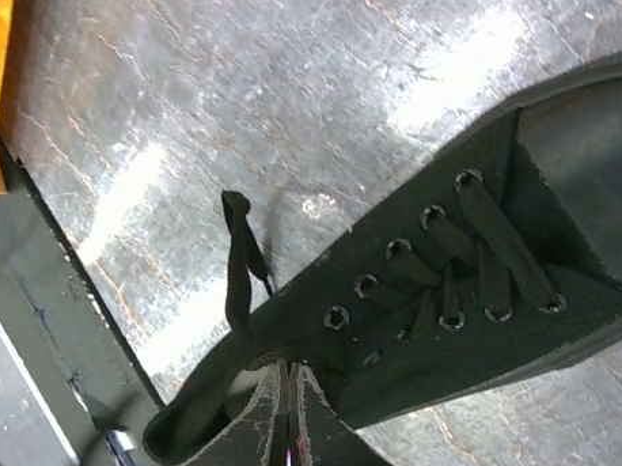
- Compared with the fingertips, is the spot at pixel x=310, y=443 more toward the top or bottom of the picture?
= bottom
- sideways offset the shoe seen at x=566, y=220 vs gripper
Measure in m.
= right: 0.081
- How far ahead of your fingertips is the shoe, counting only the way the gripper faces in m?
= 0.037
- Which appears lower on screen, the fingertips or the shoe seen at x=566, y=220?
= the fingertips
